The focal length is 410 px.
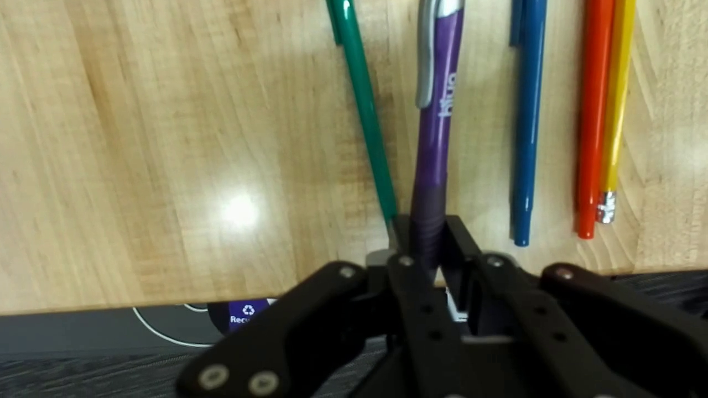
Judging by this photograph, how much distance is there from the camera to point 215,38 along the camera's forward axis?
0.17 metres

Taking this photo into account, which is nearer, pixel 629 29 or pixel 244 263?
pixel 629 29

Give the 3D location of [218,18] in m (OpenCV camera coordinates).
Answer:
(-0.055, -0.074, 0.165)

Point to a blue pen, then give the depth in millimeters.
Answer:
(528,127), 170 millimeters

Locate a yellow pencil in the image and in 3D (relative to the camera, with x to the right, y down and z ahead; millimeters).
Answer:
(617, 111), at (107, -36, 165)

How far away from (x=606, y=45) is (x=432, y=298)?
5.10 inches

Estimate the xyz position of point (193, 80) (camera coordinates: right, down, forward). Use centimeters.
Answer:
(-6.8, -5.1, 17.3)

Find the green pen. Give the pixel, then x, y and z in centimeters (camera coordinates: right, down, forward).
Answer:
(365, 105), at (0.4, -3.9, 16.7)

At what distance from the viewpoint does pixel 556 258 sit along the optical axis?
19.4 centimetres

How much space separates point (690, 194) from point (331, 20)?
17.4cm

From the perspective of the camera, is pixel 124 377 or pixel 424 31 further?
pixel 124 377

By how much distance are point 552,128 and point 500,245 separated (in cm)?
5.8

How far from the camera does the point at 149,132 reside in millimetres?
180

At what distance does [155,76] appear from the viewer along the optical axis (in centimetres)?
17.3

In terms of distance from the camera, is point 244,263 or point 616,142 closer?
point 616,142

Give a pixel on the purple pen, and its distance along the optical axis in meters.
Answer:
(437, 127), 0.140 meters

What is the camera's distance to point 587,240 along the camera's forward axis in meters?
0.19

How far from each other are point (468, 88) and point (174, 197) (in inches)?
5.55

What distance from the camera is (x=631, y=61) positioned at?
0.542 feet

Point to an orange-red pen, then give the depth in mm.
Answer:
[594, 127], 168 mm

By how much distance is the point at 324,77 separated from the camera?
17.0 cm

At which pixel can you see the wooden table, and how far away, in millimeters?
(193,139), 180 millimeters

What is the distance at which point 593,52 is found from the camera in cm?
16.0
